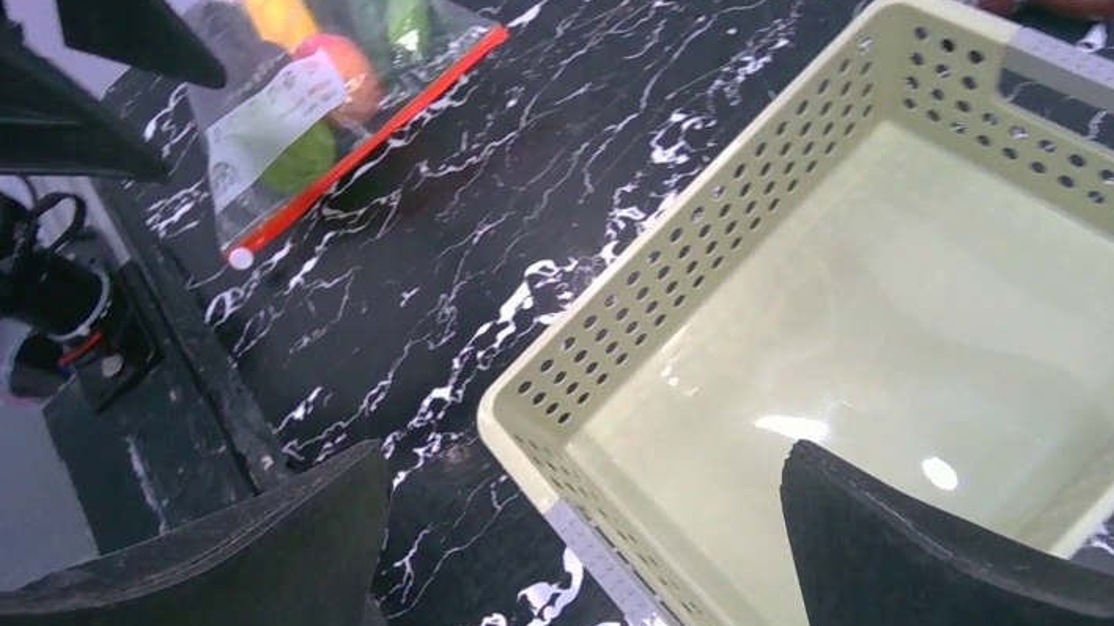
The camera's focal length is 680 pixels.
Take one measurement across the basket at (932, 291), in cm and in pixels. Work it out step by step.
True span ≈ 21.0 cm
Edge pixels: (721, 155), (1094, 529)
Apparent span = √((1094 − 721)² + (529 − 155)²) = 528 px
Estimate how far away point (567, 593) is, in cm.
35.9
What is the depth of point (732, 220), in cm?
35.4
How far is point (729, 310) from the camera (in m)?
0.382
